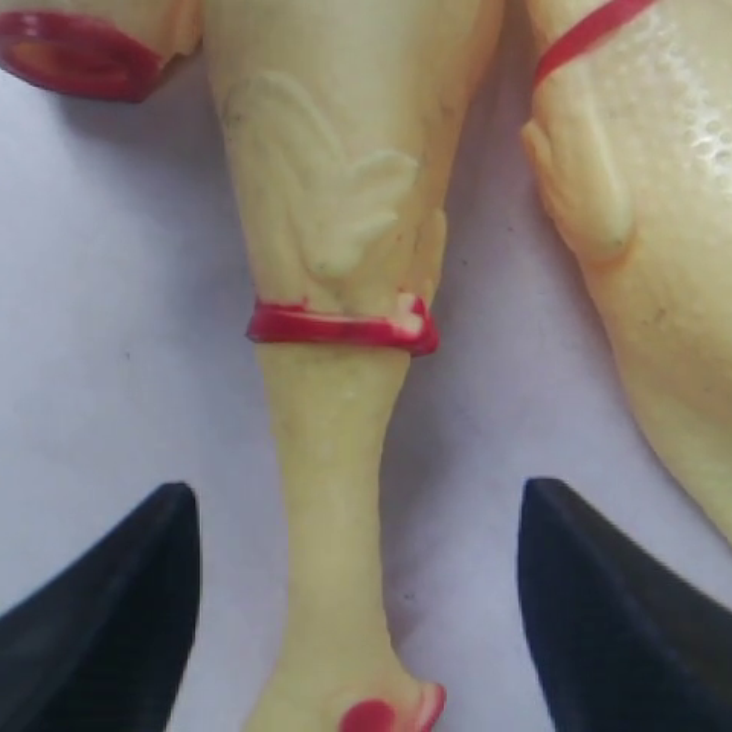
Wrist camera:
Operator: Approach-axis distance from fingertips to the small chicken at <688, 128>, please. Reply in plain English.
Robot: To be level with the small chicken at <688, 128>, the gripper must still advance 8.7 cm.
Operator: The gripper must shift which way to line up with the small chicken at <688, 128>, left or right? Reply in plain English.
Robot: To reach the small chicken at <688, 128>, the hand has to go right.
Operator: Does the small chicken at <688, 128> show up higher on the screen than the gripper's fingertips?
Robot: Yes.
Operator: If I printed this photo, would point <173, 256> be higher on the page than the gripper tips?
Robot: Yes.
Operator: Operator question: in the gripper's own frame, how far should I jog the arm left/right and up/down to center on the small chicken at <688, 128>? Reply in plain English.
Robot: In the gripper frame, pointing the fingers straight at the small chicken at <688, 128> calls for a shift of 8.1 cm right and 5.4 cm up.
